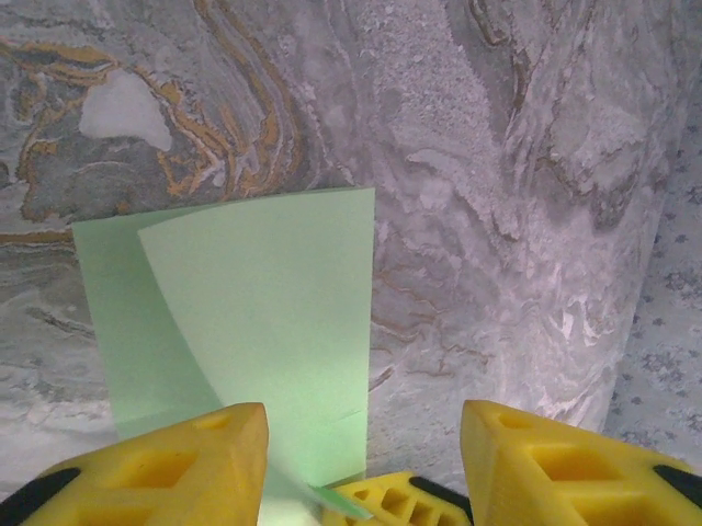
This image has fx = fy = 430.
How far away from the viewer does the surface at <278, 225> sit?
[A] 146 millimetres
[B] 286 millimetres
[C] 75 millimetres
A
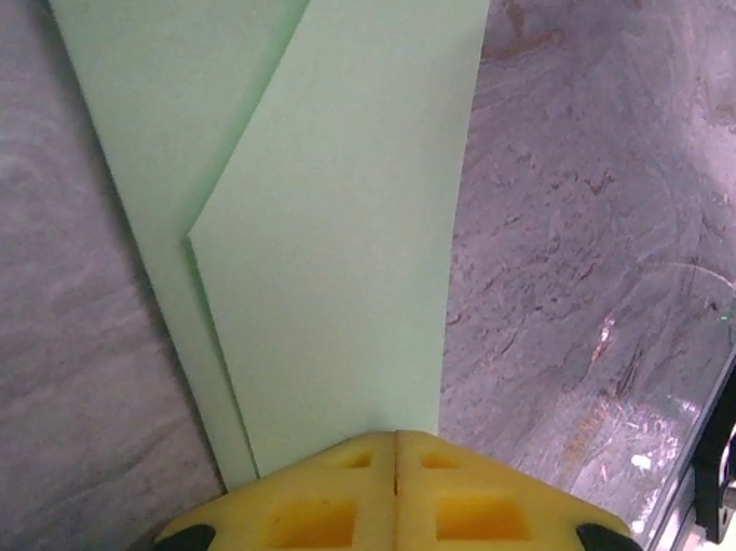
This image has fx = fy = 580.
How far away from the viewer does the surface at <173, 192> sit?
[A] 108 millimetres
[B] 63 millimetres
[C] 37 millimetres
B
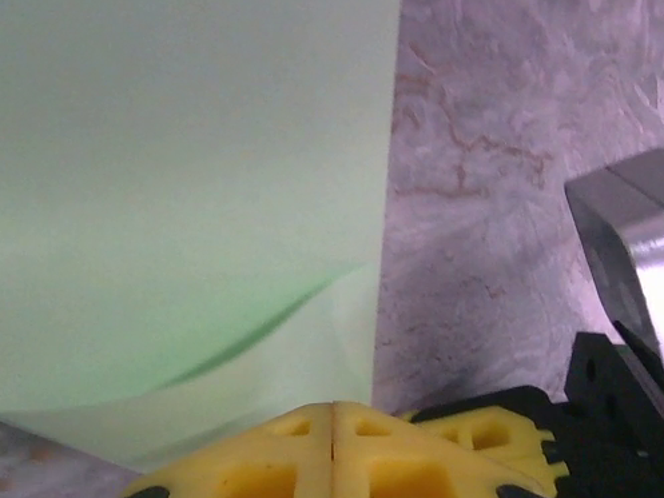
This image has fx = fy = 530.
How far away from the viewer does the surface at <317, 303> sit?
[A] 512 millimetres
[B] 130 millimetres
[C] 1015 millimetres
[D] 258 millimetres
B
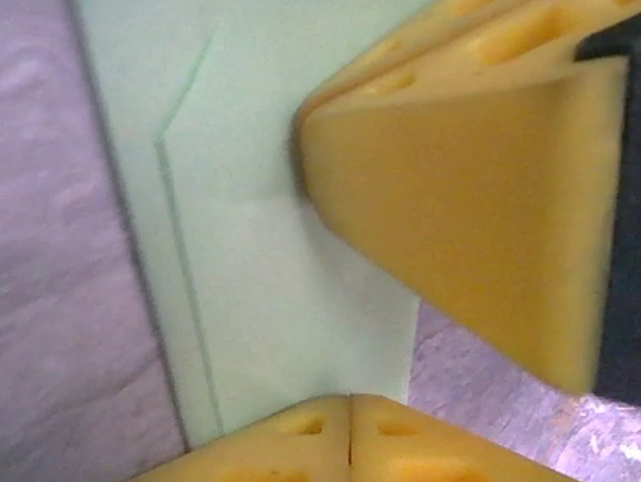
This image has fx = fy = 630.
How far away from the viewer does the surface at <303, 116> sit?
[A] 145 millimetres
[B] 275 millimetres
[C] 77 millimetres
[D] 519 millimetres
C
